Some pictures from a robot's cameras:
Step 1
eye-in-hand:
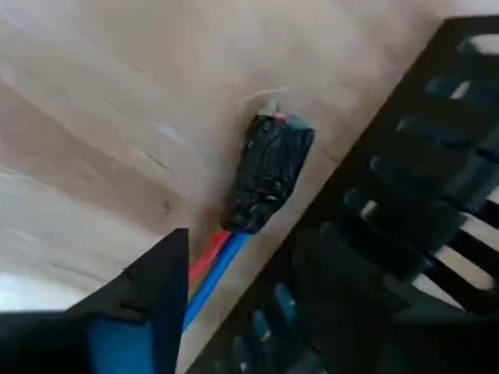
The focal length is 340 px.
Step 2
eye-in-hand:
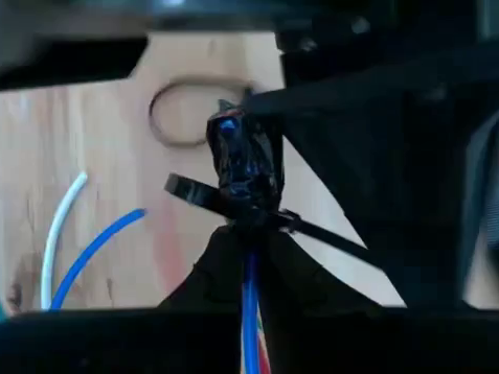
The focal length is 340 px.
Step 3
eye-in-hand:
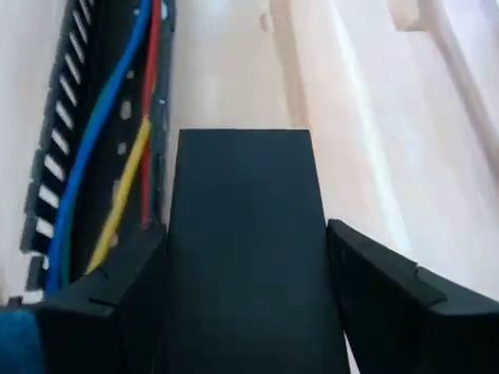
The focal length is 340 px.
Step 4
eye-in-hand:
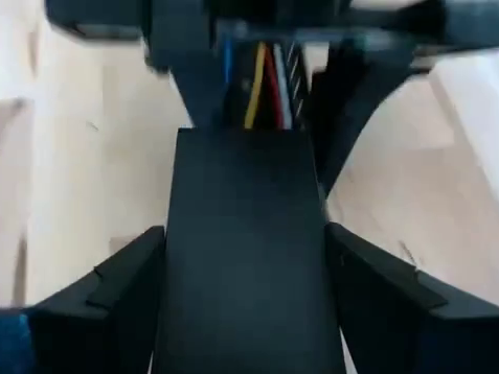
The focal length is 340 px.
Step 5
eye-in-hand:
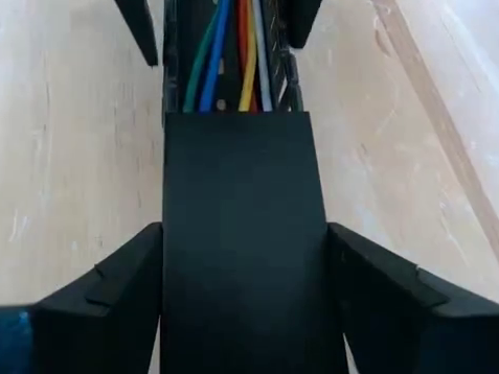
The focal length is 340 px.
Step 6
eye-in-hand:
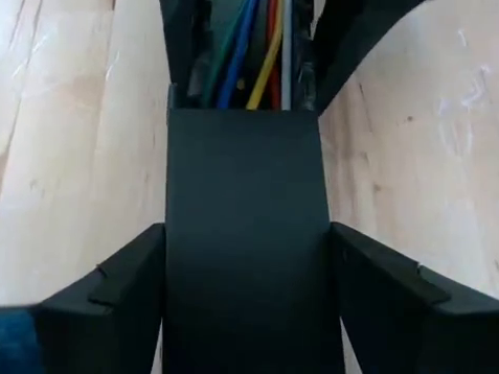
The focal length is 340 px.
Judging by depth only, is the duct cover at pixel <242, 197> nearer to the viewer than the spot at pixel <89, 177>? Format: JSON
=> {"estimate": true}
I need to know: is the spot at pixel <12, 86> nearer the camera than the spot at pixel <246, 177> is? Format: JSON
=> {"estimate": false}
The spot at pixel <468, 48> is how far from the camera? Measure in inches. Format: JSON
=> {"estimate_in": 7.3}
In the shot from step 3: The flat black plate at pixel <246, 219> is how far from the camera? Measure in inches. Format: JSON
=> {"estimate_in": 4.0}
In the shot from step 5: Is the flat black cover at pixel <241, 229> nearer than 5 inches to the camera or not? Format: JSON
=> {"estimate": true}
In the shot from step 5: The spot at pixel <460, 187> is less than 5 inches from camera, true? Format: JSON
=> {"estimate": false}
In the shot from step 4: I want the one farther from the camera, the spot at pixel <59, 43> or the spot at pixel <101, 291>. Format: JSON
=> {"estimate": "spot at pixel <59, 43>"}
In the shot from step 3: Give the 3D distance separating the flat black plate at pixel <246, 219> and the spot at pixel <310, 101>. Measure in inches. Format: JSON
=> {"estimate_in": 5.2}
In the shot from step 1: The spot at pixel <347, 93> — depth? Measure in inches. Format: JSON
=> {"estimate_in": 4.5}
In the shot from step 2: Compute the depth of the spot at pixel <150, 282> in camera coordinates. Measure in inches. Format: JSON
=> {"estimate_in": 6.8}
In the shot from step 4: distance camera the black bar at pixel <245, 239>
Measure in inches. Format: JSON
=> {"estimate_in": 4.0}
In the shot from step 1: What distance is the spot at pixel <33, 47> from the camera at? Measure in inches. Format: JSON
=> {"estimate_in": 3.2}
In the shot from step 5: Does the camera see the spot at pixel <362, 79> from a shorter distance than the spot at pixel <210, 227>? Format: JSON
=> {"estimate": false}
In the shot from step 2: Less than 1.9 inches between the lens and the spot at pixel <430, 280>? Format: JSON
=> {"estimate": false}
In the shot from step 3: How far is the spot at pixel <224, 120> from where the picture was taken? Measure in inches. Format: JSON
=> {"estimate_in": 7.8}
